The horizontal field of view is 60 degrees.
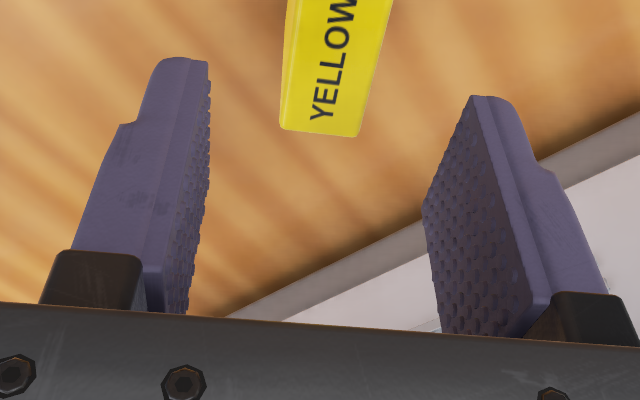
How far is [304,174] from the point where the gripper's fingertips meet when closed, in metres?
0.134

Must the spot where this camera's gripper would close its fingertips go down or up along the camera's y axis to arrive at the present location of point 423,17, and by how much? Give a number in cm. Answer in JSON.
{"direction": "up", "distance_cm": 5.5}

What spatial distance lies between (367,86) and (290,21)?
0.093ft

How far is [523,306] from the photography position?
3.48 inches

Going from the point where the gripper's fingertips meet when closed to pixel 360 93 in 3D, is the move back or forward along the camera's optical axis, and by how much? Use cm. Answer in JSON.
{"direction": "forward", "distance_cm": 2.5}

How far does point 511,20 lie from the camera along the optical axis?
21.2 cm

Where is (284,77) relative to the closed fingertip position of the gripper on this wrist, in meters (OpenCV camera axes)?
(-0.012, -0.021, 0.027)

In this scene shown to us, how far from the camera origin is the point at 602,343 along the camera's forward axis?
7.9 cm

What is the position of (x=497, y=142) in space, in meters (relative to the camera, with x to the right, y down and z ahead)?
(0.035, -0.011, 0.110)

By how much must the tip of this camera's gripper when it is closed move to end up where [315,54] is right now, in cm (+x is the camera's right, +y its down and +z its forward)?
(-0.3, -2.5, 1.6)

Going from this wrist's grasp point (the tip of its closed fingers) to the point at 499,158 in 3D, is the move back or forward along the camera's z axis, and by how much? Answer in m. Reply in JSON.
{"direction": "back", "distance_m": 0.024}

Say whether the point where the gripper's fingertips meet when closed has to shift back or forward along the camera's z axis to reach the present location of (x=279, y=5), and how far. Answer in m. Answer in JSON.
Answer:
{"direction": "forward", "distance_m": 0.075}

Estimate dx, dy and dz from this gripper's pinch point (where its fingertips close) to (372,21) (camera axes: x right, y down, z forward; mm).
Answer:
(11, -32, 10)

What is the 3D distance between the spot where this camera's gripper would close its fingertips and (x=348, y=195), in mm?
144

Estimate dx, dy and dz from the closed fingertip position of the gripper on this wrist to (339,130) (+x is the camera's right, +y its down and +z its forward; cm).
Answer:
(0.4, -0.7, 3.3)

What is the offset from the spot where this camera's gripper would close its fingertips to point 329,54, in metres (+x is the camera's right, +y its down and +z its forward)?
(0.001, -0.025, 0.016)

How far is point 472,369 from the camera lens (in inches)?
2.67

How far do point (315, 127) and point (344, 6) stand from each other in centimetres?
3.7

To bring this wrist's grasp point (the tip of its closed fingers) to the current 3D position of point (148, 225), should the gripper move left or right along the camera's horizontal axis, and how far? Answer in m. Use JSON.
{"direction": "left", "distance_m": 0.027}

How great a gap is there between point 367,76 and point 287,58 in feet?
0.073
